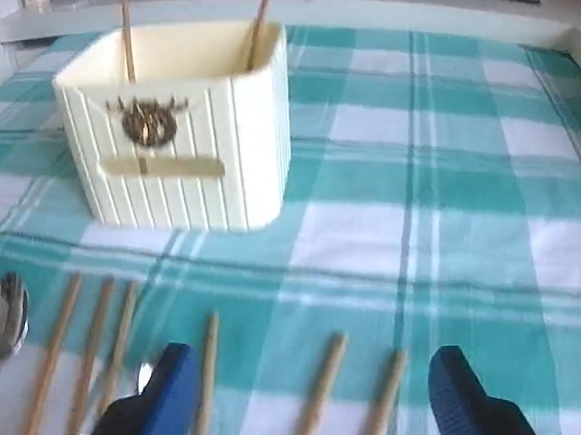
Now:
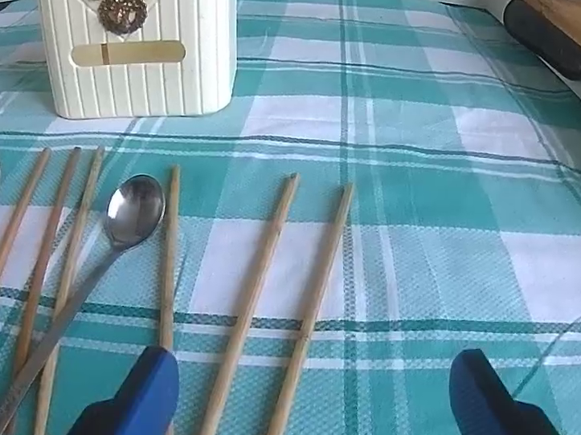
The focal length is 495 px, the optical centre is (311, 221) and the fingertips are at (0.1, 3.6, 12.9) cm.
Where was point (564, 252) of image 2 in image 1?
out of view
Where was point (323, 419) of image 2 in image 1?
out of view
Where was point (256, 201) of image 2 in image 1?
[298, 369]
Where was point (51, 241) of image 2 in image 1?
[82, 403]
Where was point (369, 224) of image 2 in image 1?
[418, 405]
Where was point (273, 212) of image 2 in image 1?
[315, 387]
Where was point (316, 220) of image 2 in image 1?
[361, 399]
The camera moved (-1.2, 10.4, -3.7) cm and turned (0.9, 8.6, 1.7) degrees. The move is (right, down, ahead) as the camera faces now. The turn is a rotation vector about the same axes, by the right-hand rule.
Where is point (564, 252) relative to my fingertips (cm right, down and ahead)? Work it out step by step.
In image 1: out of view, so can't triangulate
Estimated depth ≈ 28.7 cm
Right of the camera ≈ 16.2 cm
Down from the camera ≈ 2.0 cm
Offset = (right, down, depth) − fingertips = (16.2, 2.0, 28.7) − (0.1, 3.6, 12.9) = (16.1, -1.6, 15.8) cm
If I closed now, would that point be between the fingertips? no
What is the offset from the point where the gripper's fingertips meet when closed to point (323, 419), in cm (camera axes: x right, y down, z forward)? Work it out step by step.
In image 1: out of view, so can't triangulate
Estimated depth ≈ 19.5 cm
Right of the camera ≈ 0.5 cm
Down from the camera ≈ 8.3 cm
Offset = (right, down, depth) − fingertips = (0.5, 8.3, 19.5) − (0.1, 3.6, 12.9) = (0.4, 4.7, 6.6) cm
If I closed now, would that point be between the fingertips? no
